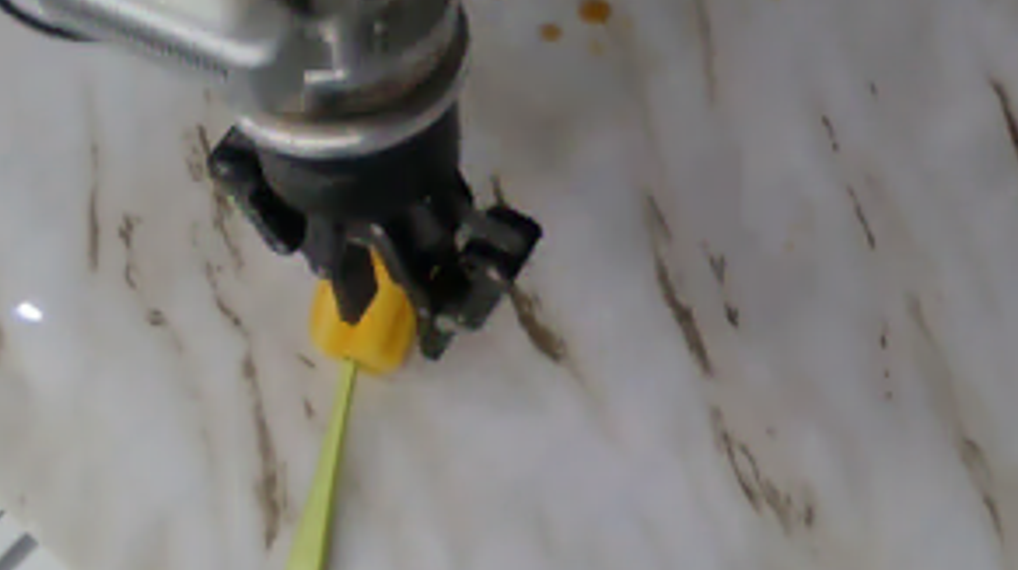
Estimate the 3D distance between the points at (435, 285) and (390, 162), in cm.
9.2
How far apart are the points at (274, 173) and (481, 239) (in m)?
0.081
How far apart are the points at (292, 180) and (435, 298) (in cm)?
9.5
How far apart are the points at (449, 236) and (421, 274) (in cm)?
2.1
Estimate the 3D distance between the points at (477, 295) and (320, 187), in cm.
8.5
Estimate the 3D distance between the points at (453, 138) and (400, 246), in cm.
5.3
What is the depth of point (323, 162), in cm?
54.9
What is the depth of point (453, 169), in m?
0.590
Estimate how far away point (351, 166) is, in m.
0.551
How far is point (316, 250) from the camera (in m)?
0.649
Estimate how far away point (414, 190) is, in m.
0.574
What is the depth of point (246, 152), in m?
0.631
